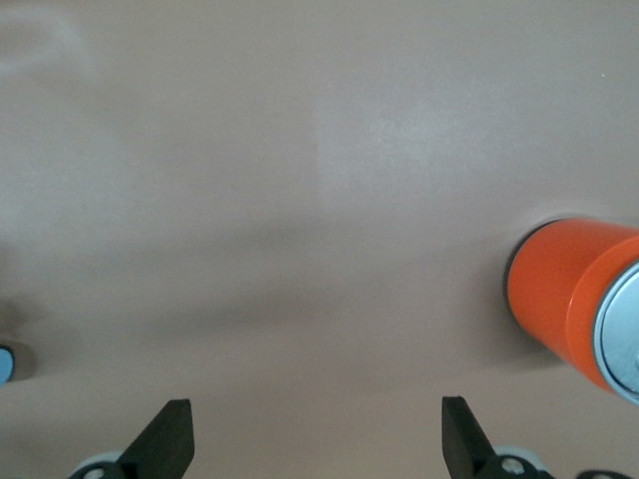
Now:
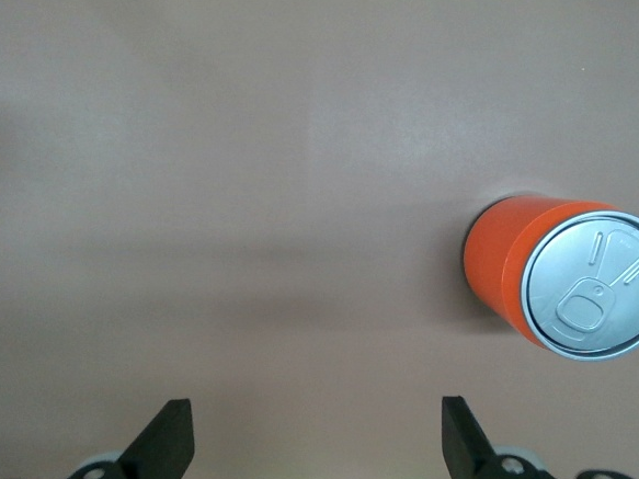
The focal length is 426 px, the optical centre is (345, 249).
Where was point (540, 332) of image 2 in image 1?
[618, 384]
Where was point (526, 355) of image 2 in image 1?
[586, 379]
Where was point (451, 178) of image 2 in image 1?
[485, 205]
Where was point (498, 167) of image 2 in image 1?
[536, 187]
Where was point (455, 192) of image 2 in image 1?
[492, 219]
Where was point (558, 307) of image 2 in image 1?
[638, 357]
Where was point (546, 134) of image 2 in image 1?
[585, 144]
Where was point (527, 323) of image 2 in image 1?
[602, 375]
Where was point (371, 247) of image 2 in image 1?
[407, 288]
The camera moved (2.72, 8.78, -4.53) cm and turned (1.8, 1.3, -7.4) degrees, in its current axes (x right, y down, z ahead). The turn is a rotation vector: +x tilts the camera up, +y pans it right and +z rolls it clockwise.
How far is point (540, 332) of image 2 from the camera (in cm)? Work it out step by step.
Same point in image 1: (618, 384)
Lens distortion: small
Without the rotation = (618, 384) rotated by (-1.8, -1.3, 7.4) degrees = (587, 430)
Disparity in y = 430 - 332 = 98 px
Pixels from centre = 430 - 249 = 181 px
Depth = (focal length * move down - pixels from centre * move ahead) / disparity = (426 * 8.78 - 181 * (-4.53)) / 98 = (3740.28 - (-819.93)) / 98 = 4560.21 / 98 = 46.5 cm
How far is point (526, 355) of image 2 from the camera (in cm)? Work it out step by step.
Same point in image 1: (586, 379)
Lens distortion: small
Without the rotation = (586, 379) rotated by (-1.8, -1.3, 7.4) degrees = (557, 422)
Disparity in y = 422 - 355 = 67 px
Pixels from centre = 422 - 249 = 173 px
Depth = (focal length * move down - pixels from centre * move ahead) / disparity = (426 * 8.78 - 173 * (-4.53)) / 67 = (3740.28 - (-783.69)) / 67 = 4523.97 / 67 = 67.5 cm
